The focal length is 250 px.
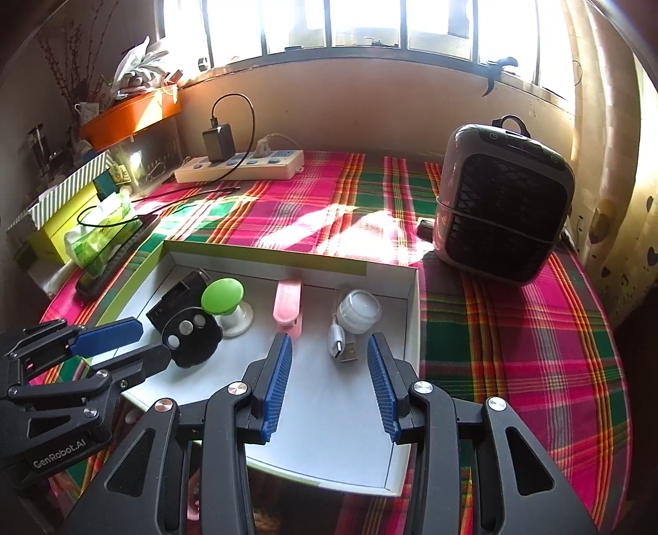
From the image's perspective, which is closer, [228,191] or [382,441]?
[382,441]

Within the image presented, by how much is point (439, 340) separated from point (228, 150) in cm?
44.1

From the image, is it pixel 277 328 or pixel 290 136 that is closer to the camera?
pixel 277 328

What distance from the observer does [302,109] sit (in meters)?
0.428

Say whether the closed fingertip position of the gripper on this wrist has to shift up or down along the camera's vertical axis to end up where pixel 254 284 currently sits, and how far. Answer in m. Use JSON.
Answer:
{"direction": "up", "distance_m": 0.029}

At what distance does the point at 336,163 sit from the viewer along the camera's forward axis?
1.344 ft

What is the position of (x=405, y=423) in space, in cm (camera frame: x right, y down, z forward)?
(2.4, 4.6, 6.7)

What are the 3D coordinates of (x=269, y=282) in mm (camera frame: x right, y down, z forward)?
(-50, 5, 215)

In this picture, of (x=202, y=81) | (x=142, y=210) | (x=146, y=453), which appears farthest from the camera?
(x=202, y=81)

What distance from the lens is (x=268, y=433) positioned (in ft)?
0.218

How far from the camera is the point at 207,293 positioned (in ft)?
0.562

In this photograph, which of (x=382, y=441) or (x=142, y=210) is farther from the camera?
(x=142, y=210)

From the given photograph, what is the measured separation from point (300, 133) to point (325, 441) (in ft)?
1.706

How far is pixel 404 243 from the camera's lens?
0.246m

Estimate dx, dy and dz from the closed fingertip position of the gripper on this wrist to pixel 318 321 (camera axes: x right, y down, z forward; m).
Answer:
(-0.008, -0.003, 0.057)

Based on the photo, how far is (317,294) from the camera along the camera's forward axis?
0.204m

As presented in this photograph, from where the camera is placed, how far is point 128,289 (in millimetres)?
179

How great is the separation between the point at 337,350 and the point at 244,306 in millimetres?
87

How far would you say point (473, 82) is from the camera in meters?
0.300

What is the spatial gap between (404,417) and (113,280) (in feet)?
1.113

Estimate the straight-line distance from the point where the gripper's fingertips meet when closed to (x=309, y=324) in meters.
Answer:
0.057

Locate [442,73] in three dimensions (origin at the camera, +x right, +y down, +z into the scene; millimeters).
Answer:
(207, -364, 309)

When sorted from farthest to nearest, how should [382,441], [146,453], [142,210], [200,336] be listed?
[142,210]
[200,336]
[382,441]
[146,453]

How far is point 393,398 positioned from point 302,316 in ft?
0.406

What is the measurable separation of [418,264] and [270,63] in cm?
48.4

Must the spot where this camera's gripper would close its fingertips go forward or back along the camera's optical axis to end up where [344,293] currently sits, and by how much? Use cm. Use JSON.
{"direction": "forward", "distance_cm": 6.3}

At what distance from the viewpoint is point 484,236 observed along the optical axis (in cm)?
17.5
